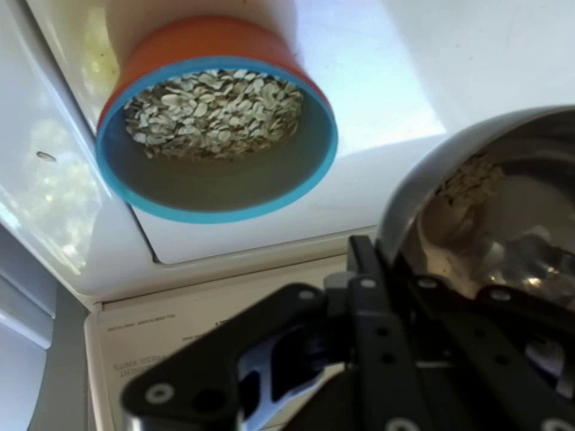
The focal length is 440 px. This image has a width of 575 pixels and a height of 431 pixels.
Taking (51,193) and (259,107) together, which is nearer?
(259,107)

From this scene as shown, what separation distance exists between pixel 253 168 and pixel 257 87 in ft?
0.17

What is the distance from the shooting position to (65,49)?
0.21m

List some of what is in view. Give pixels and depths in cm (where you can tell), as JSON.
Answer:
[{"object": "loose flake", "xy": [47, 155], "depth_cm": 27.0}, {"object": "silver bowl", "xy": [550, 197]}]

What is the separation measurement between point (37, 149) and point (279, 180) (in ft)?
0.48

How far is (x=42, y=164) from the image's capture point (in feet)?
0.90

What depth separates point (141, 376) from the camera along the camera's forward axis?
0.296 feet

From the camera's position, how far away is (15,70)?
220mm

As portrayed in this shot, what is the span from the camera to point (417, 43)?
10.18 inches

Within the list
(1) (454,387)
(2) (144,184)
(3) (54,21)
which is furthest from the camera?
(2) (144,184)

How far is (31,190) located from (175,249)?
0.421 ft

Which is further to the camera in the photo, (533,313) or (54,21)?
(54,21)

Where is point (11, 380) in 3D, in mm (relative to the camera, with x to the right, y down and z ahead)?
(-275, 165, 440)

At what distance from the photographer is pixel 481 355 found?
0.09 m

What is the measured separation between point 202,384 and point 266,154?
175 mm

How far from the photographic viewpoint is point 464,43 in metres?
0.27

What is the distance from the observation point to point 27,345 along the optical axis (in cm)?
47.4

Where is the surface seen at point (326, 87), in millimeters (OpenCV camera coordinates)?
(24, -79, 271)
